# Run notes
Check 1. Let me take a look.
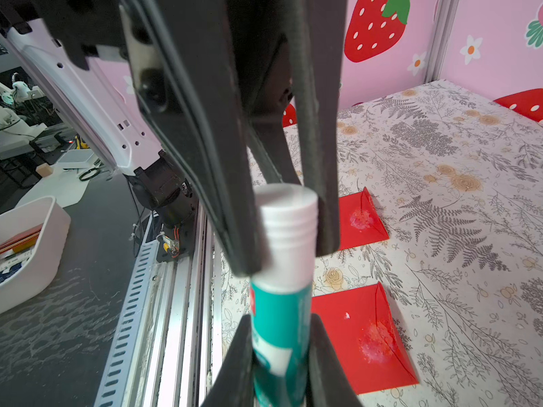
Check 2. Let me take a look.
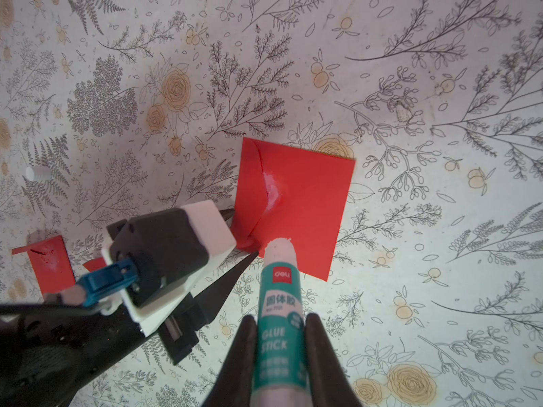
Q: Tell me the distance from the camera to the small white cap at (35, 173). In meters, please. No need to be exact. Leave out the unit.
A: 0.35
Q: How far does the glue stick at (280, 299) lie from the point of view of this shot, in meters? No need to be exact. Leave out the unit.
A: 0.09
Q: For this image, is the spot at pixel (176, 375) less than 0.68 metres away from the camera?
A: Yep
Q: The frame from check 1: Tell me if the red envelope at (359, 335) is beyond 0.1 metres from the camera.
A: Yep
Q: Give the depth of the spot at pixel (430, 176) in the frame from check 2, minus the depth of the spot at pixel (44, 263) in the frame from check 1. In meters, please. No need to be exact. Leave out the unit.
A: -0.28
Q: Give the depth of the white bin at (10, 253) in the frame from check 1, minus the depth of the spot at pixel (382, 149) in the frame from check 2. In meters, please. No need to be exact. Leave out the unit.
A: 0.34
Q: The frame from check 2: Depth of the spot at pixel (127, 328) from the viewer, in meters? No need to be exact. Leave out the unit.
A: 0.17
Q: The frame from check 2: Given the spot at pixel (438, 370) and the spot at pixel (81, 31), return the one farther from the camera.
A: spot at pixel (81, 31)
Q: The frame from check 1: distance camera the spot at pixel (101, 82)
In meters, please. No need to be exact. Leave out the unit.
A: 0.34
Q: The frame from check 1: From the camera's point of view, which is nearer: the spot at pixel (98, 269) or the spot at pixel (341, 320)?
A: spot at pixel (341, 320)
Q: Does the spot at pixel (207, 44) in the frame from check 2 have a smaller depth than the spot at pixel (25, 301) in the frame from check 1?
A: Yep
